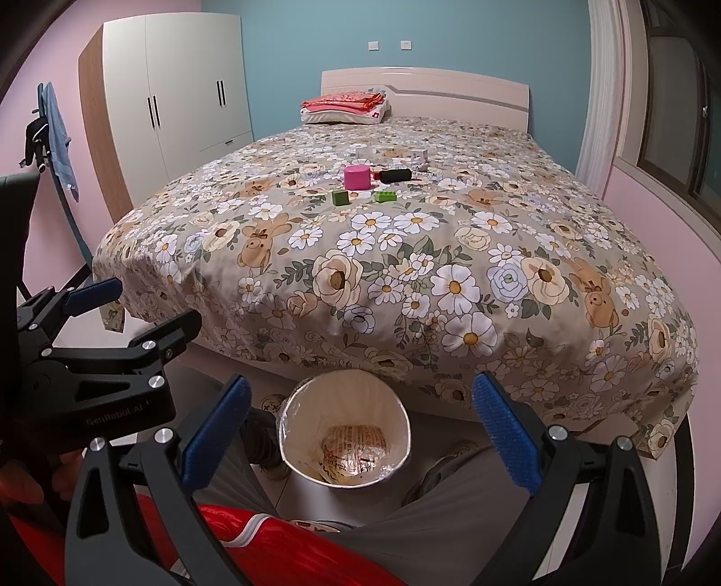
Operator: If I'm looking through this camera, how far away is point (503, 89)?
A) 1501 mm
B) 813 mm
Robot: A
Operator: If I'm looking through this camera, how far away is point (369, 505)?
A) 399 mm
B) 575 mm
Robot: B
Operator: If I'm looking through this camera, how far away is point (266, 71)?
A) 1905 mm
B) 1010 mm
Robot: A
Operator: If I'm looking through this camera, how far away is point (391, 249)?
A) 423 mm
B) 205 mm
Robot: A
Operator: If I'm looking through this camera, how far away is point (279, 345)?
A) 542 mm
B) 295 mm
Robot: A
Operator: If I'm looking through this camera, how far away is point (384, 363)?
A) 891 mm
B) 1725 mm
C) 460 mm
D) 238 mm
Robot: C
